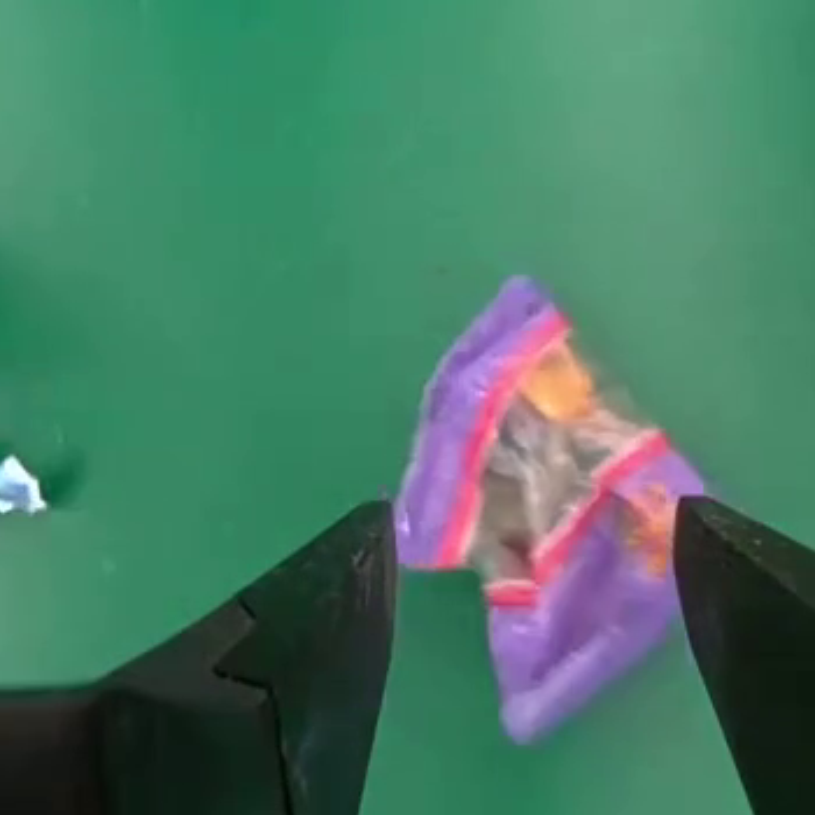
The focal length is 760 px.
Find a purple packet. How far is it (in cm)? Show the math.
Location: (546, 478)
Opposite edges: (427, 392), (643, 652)
Size in pixels = √((643 − 427)² + (652 − 392)²) = 338 px
True size ≈ 7.3 cm
Distance = focal length × true size ÷ size in pixels = 760 × 7.3 ÷ 338 = 16.4 cm
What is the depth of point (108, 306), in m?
0.192
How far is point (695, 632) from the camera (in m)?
0.098
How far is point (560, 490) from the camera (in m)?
0.165
